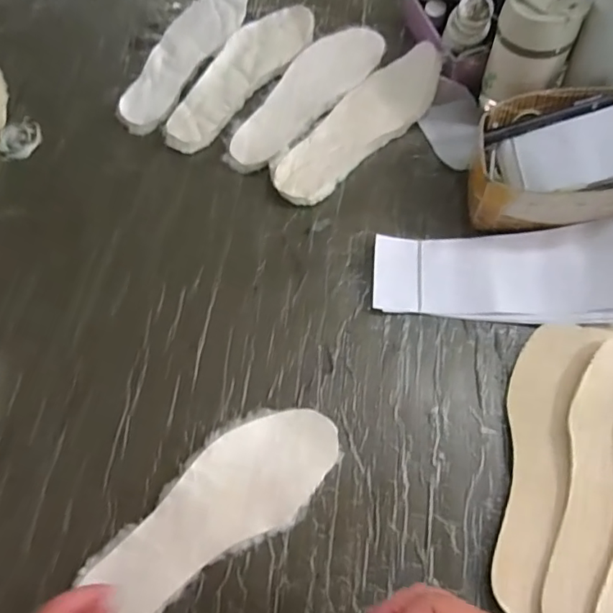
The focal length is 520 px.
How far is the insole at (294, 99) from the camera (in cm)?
69.1
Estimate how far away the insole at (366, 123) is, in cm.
65.9
